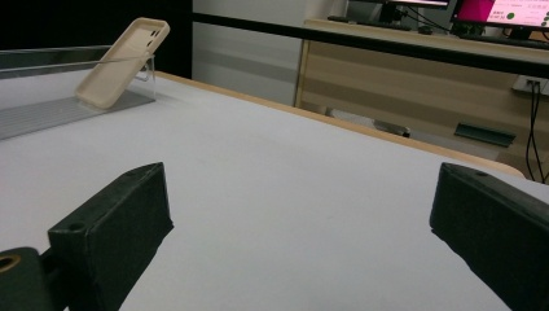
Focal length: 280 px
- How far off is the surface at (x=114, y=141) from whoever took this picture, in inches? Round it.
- about 13 in
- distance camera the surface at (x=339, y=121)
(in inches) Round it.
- about 21 in
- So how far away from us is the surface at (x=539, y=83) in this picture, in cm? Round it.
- about 105 cm
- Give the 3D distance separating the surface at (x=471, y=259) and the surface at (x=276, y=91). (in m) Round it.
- about 1.58 m
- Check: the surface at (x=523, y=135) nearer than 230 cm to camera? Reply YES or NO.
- YES
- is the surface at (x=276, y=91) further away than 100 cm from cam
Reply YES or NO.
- YES
